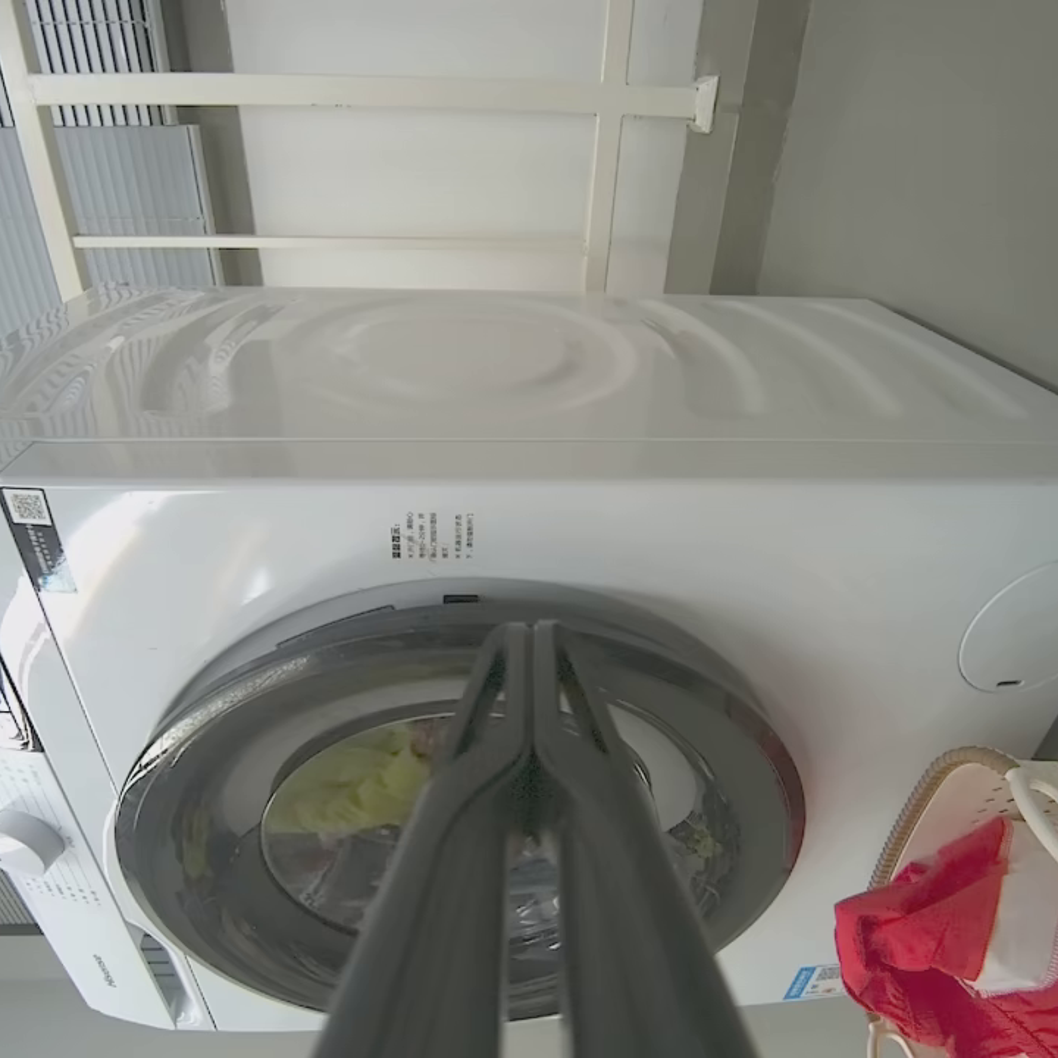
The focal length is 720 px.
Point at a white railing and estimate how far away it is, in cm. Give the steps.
Location: (604, 97)
Edges: (21, 149), (619, 149)
Apparent span = 619 − 21 = 598 px
Physical span ≈ 76.0 cm
Distance from the camera = focal length × physical span ÷ apparent span = 720 × 76.0 ÷ 598 = 91.5 cm
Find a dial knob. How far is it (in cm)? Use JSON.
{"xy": [16, 842], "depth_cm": 47.0}
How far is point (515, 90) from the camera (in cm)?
95.8
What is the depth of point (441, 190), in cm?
104.9
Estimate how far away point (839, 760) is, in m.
0.472
